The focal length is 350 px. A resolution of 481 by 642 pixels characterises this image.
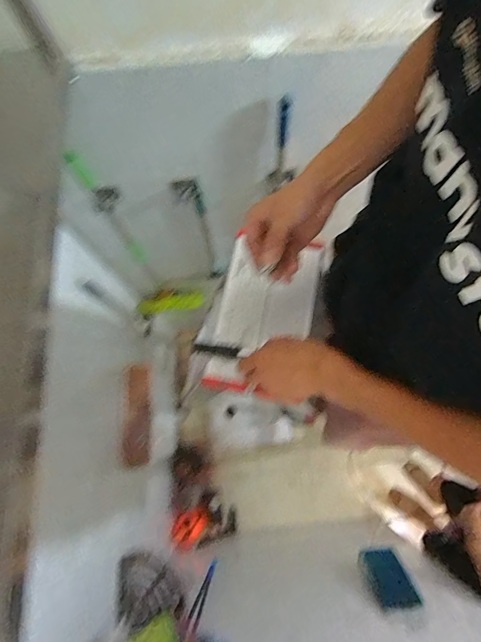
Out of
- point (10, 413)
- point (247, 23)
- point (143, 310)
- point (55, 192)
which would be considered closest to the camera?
point (247, 23)

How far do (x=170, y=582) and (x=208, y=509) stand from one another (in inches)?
24.44

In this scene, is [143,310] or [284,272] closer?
[284,272]

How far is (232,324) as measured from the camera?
1.925 ft

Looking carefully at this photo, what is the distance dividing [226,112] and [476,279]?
24.28 inches

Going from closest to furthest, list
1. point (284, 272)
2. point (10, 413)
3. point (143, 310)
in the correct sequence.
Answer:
point (284, 272), point (10, 413), point (143, 310)

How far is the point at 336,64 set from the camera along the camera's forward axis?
620 mm

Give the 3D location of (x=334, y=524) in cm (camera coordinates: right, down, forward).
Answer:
(47.2, 101.1, 173.9)

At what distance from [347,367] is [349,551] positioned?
161.9 centimetres

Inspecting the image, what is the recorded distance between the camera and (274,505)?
1.841 m

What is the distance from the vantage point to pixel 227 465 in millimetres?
1930

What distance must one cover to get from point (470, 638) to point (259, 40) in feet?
4.531

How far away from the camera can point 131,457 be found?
50.88 inches

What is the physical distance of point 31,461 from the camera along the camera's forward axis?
4.223 feet

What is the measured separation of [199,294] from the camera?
1461 millimetres

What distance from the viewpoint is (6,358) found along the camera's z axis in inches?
47.29

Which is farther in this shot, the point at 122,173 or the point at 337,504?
the point at 337,504

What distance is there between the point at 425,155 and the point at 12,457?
56.89 inches

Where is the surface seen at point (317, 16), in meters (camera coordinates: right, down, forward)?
(0.129, -0.504, 0.549)

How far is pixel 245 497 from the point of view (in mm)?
1865

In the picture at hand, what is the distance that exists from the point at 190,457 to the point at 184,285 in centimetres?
101.5

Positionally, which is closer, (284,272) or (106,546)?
(284,272)

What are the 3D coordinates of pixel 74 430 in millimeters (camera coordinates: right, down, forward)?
(-631, 419, 1379)
